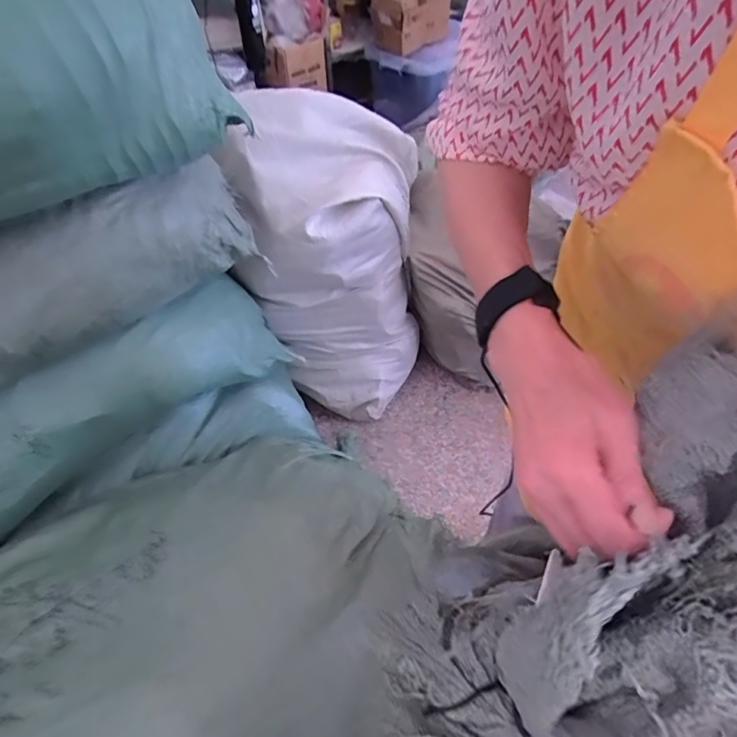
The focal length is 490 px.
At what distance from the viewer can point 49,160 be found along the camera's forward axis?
23.77 inches

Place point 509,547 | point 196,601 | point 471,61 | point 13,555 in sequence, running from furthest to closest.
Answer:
1. point 13,555
2. point 196,601
3. point 509,547
4. point 471,61

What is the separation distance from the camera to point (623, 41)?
235 mm

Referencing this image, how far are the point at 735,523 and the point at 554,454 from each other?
0.327ft

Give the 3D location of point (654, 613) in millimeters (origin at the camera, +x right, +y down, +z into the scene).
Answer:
(143, 123, 247)

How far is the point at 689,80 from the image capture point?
8.23 inches

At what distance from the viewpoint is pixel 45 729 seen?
600 millimetres

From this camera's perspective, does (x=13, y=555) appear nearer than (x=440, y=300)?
Yes

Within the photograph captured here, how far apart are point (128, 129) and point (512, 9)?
0.63 metres

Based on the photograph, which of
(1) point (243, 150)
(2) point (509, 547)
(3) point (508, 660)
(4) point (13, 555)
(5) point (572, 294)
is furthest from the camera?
(1) point (243, 150)

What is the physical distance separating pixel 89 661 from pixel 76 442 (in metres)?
0.34

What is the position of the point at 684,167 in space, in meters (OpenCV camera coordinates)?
(0.151, -0.096, 0.235)

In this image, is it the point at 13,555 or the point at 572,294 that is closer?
the point at 572,294

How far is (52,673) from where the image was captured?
0.65 m

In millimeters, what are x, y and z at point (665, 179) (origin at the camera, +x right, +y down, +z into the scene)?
(153, -97, 253)

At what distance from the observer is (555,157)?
0.38 m

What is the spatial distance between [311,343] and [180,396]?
41.8 cm

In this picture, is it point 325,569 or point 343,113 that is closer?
point 325,569

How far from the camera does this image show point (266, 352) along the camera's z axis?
1087mm

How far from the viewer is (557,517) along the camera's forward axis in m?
0.27

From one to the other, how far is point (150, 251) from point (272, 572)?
544 mm

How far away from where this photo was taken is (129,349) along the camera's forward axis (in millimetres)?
860

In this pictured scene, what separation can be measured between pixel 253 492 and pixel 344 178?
65.2 centimetres
